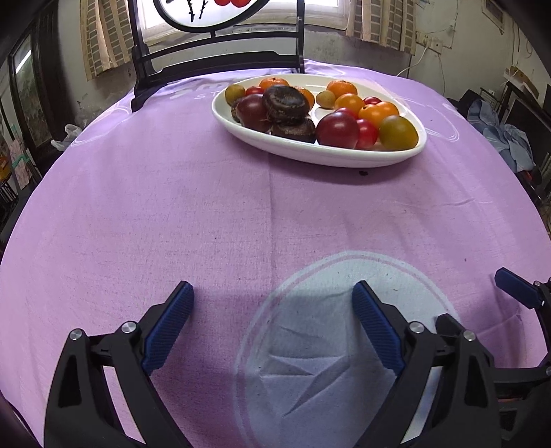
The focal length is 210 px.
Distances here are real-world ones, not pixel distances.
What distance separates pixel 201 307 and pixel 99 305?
83 mm

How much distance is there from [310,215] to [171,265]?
0.101m

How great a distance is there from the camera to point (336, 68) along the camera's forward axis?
15.20 inches

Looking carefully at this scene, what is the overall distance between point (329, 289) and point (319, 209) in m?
0.060

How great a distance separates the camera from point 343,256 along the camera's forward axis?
130 millimetres

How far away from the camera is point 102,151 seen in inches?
8.56

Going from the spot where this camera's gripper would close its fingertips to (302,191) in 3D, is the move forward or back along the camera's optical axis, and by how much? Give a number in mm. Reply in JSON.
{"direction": "forward", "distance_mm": 32}

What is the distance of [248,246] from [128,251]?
93 millimetres

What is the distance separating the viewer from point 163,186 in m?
0.170

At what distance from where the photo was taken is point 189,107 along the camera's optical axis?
0.877 feet

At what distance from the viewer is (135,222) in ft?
0.483

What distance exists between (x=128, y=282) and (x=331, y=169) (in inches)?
7.30

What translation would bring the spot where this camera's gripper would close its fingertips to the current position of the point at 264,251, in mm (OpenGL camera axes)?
(-5, 19, -3)

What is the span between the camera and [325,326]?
0.105 meters

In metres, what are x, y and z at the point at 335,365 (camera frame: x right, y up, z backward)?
(0.033, -0.073, -0.091)

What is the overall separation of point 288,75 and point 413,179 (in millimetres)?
253

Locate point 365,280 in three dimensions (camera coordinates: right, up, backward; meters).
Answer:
(0.057, -0.033, -0.119)

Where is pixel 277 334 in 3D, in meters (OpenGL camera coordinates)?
(0.003, -0.058, -0.104)

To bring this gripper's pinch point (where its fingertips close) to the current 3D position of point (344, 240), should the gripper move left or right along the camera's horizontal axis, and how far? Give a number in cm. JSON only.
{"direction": "right", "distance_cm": 4.8}

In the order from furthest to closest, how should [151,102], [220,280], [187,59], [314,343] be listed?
[187,59]
[151,102]
[220,280]
[314,343]

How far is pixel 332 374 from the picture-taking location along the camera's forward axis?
0.088 meters

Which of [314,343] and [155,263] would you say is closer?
[314,343]

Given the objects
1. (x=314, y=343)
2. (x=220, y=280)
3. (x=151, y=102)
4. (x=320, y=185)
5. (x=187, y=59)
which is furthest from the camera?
(x=187, y=59)

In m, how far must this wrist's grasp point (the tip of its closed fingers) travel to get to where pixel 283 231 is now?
0.035

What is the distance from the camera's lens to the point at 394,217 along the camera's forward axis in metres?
0.147

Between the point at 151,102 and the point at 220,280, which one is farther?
the point at 151,102

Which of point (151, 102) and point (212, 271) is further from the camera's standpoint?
point (151, 102)
